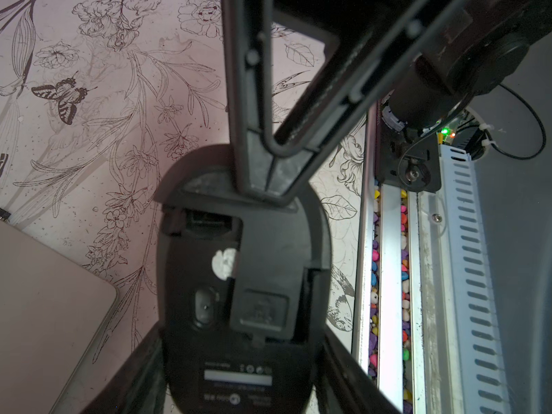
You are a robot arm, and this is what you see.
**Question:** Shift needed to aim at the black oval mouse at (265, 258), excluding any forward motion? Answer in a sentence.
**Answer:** I'd say 0.3 inches right and 1.7 inches up.

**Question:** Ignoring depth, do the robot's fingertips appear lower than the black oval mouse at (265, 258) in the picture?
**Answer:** Yes.

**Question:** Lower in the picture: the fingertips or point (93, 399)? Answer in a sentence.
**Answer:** Point (93, 399) is lower in the picture.

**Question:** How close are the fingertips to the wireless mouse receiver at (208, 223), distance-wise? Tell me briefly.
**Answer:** About 2.0 inches straight-line.

